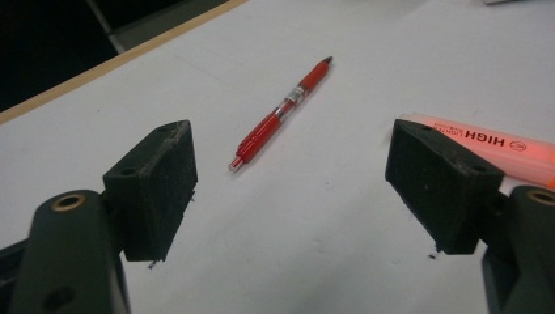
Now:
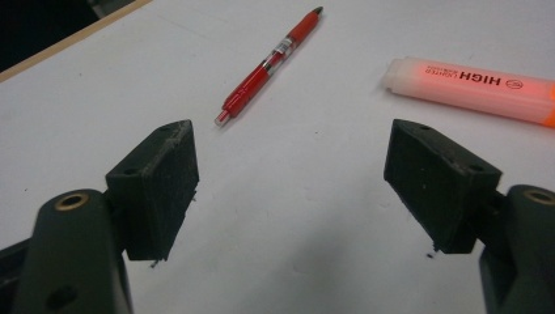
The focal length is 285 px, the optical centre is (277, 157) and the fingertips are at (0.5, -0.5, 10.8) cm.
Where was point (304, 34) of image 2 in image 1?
[315, 83]
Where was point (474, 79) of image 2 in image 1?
[479, 138]
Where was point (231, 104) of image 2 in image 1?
[244, 150]
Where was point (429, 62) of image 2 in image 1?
[436, 119]
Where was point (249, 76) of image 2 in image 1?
[262, 123]
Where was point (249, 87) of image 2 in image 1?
[262, 133]
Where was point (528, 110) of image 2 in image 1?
[532, 172]
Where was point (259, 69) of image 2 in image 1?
[272, 117]
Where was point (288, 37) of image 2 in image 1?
[300, 85]
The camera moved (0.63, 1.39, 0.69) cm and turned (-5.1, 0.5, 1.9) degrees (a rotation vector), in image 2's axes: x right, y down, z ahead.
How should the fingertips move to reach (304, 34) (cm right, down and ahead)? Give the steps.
Same point in image 1: (315, 83)
Lens distortion: small
Corrected for the turn = (315, 83) rotated by (5.1, -0.5, -1.9) degrees = (311, 54)
Shift in y = 54 - 34 = 20 px
Pixels from centre = 54 - 157 = -103 px
Depth = (focal length * move down - pixels from centre * move ahead) / shift = (285 * 1.39 - (-103) * 0.69) / 20 = (396.15 - (-71.07)) / 20 = 467.22 / 20 = 23.4 cm
Right of the camera = (x - centre x) * depth / focal length = (304 - 277) * 23.4 / 285 = 2.2 cm
Down from the camera = (y - centre y) * depth / focal length = (34 - 157) * 23.4 / 285 = -10.1 cm
From the fingertips = (right, down, depth) - fingertips = (2.2, -10.1, 23.4) - (0.5, -0.5, 10.8) = (1.7, -9.6, 12.6) cm
Between the fingers? no
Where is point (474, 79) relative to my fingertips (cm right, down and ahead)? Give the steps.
Same point in image 1: (479, 138)
Lens distortion: small
Corrected for the turn = (479, 138) rotated by (5.1, -0.5, -1.9) degrees = (476, 106)
Shift in y = 106 - 79 = 27 px
Pixels from centre = 106 - 157 = -51 px
Depth = (focal length * move down - pixels from centre * move ahead) / shift = (285 * 1.39 - (-51) * 0.69) / 27 = (396.15 - (-35.19)) / 27 = 431.34 / 27 = 16.0 cm
Right of the camera: about 11.2 cm
Down from the camera: about -4.5 cm
From the fingertips = (right, down, depth) - fingertips = (11.2, -4.5, 16.0) - (0.5, -0.5, 10.8) = (10.7, -4.0, 5.2) cm
Between the fingers? no
